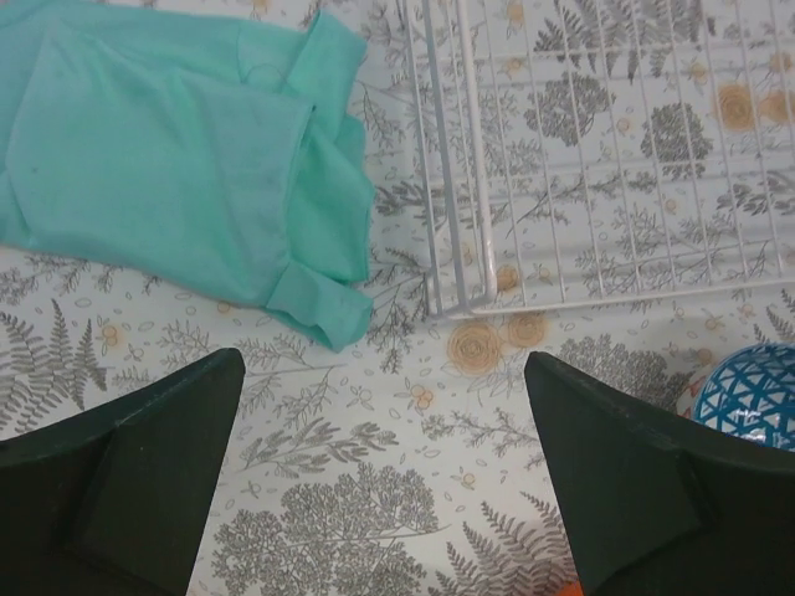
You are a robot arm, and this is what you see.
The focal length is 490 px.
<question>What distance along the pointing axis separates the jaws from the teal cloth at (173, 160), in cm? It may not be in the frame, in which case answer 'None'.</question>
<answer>In the gripper's forward direction, the gap from the tips to the teal cloth at (173, 160) measures 19.7 centimeters.</answer>
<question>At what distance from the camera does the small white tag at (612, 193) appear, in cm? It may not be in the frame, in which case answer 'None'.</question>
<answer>None</answer>
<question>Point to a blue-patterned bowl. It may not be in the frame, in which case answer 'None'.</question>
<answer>(752, 391)</answer>
